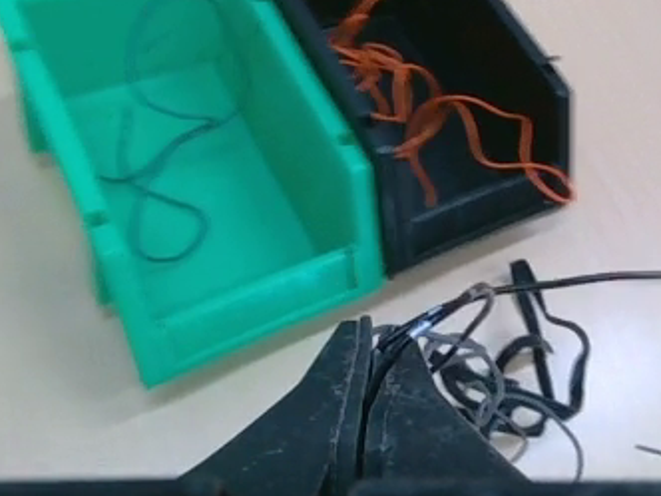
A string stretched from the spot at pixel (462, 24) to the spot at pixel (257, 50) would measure 4.8in.
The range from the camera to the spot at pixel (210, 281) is 15.3in.
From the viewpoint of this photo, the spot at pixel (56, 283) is 15.0in away.
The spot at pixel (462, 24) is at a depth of 17.1in.
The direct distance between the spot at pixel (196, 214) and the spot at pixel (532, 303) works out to 7.2in.
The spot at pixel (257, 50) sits 15.3in from the camera.
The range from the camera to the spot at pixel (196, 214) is 15.9in.
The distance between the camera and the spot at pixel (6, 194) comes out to 15.7in.
